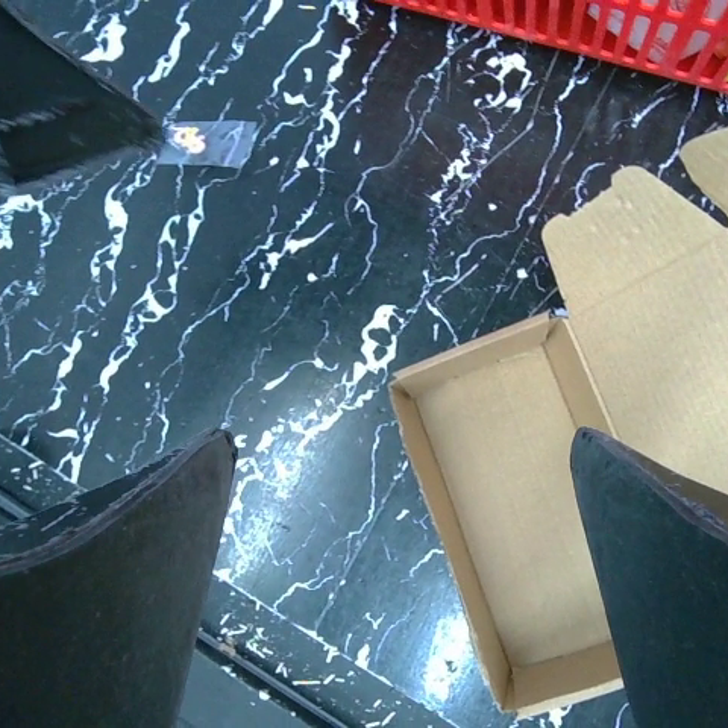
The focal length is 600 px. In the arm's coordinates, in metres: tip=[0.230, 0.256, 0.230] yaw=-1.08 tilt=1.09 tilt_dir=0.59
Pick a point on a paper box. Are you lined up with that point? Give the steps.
Paper box: at (489, 501)
Where the gripper would land, going straight down: (472, 476)
Gap right in the picture: about 0.009 m
Gap up in the picture: about -0.014 m
Picture right, in the arm's axes = (cos(yaw), sin(yaw)) = (cos(-1.08), sin(-1.08)) = (0.471, -0.882)
Picture up, in the arm's axes = (-sin(yaw), cos(yaw)) = (0.882, 0.471)
Move = gap right * picture right + gap up * picture up = 0.009 * (0.471, -0.882) + (-0.014) * (0.882, 0.471) = (-0.008, -0.015) m
Goal = tip + move = (0.230, 0.256) + (-0.008, -0.015) = (0.222, 0.241) m
Distance to move = sqrt((-0.008)^2 + (-0.015)^2) = 0.017 m
Lined up (within 0.02 m)? 0.017 < 0.02, so yes
